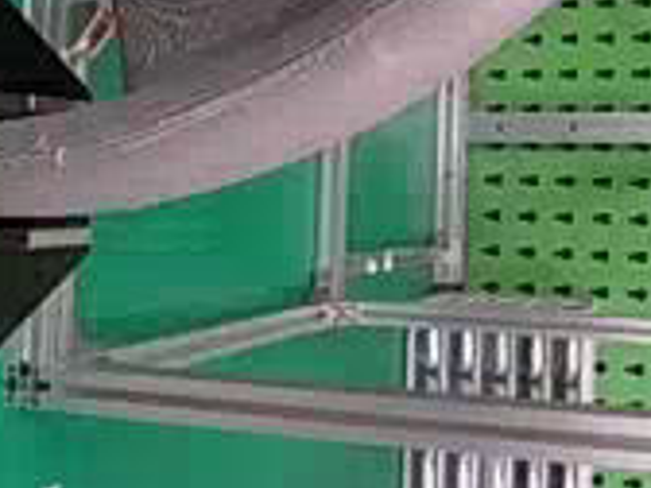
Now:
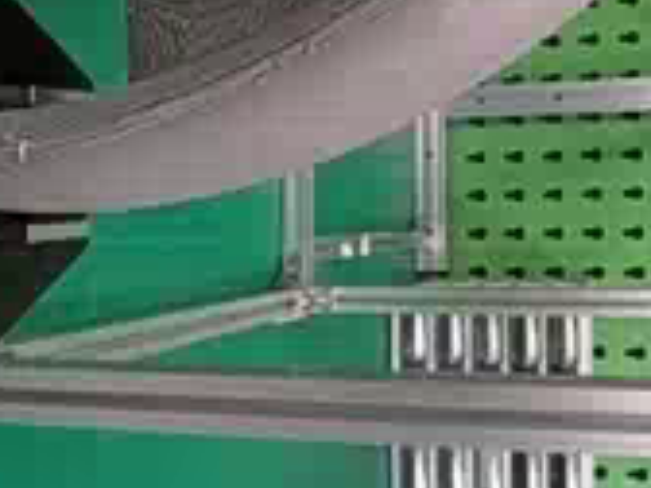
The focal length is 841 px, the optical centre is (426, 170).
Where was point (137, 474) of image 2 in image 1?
[190, 462]
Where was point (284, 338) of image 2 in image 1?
[317, 349]
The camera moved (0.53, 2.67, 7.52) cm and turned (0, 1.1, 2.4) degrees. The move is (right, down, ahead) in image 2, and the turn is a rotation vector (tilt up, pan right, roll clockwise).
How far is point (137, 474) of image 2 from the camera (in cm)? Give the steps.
Same point in image 1: (190, 462)
Lens distortion: small
Without the rotation = (190, 462) rotated by (0, -1.1, -2.4) degrees = (185, 474)
Shift in x = 185 − 137 = 48 px
Pixels from centre = 185 − 426 = -241 px
Depth = (focal length × move right − pixels from centre × move ahead) ÷ shift = (841 × 0.53 − (-241) × 7.52) ÷ 48 = (445.73 − (-1812.32)) ÷ 48 = 2258.05 ÷ 48 = 47.0 cm
